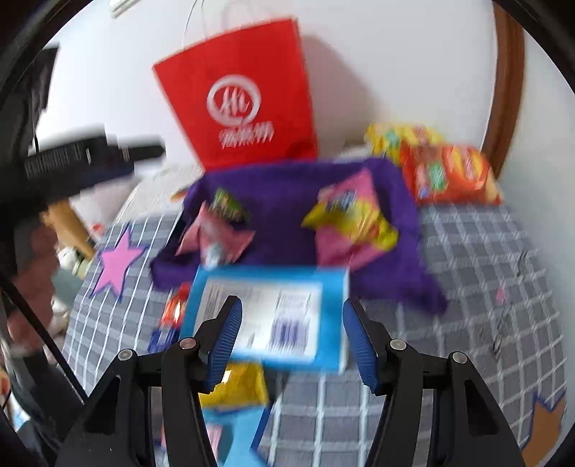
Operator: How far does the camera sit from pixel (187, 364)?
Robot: 0.063 meters
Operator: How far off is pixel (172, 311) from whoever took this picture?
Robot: 0.229 meters
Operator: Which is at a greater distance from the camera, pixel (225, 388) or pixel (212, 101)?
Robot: pixel (212, 101)
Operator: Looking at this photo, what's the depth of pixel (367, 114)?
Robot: 0.388 meters
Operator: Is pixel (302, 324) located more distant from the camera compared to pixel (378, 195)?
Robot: no
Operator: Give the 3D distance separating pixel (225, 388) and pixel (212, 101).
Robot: 0.369 meters
